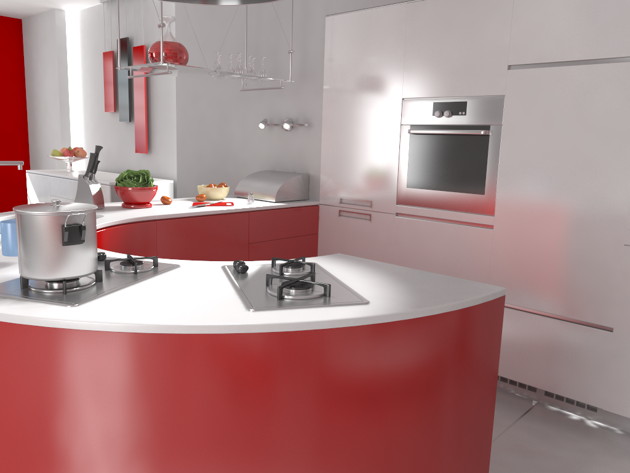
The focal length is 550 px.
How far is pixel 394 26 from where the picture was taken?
3.05m

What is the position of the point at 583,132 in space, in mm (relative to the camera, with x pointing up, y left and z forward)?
(467, -1203, 2444)

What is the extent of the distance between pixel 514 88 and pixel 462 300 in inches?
64.6

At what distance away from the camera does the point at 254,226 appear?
10.4ft

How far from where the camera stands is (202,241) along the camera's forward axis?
115 inches

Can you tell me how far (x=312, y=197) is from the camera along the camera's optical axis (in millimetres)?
3610

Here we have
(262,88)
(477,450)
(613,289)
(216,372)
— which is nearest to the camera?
(216,372)

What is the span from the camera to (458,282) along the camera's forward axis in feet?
5.10

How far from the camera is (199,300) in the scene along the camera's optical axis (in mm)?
1296

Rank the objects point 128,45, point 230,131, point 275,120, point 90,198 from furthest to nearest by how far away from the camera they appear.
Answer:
point 128,45
point 230,131
point 275,120
point 90,198

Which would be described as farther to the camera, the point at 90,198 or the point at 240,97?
the point at 240,97

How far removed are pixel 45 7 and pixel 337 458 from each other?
6.26m

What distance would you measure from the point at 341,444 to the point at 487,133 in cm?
195

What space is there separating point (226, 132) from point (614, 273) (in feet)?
9.21

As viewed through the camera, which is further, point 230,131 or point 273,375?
point 230,131

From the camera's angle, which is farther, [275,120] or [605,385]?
[275,120]

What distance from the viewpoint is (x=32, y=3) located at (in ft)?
18.8

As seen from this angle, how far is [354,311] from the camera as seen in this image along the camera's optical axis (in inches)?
49.4

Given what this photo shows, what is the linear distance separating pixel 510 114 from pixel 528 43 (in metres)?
0.33

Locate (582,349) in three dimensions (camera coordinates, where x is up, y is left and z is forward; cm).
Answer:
(-53, -125, 255)

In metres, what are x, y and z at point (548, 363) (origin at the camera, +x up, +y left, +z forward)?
(-0.62, -1.14, 2.66)

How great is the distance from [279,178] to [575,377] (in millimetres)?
2032

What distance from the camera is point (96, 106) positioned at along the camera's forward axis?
19.5 ft
